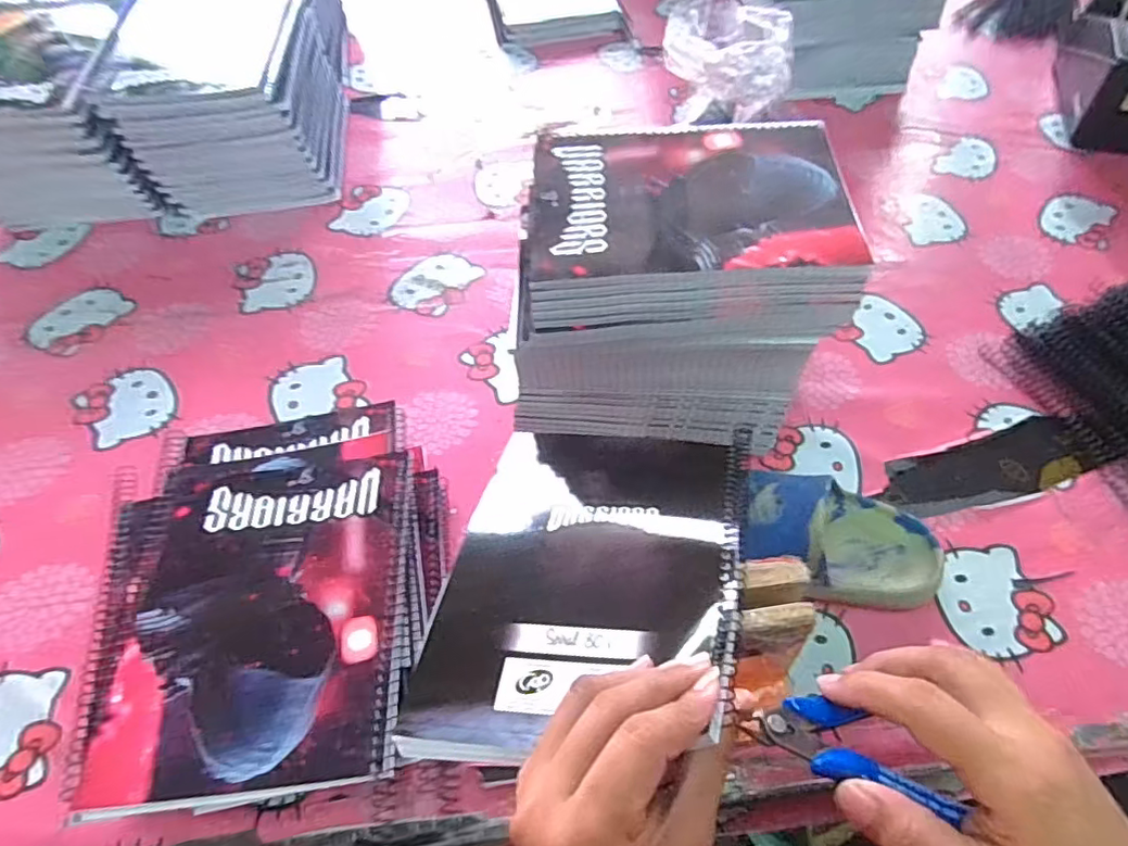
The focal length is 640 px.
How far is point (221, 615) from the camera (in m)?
0.366
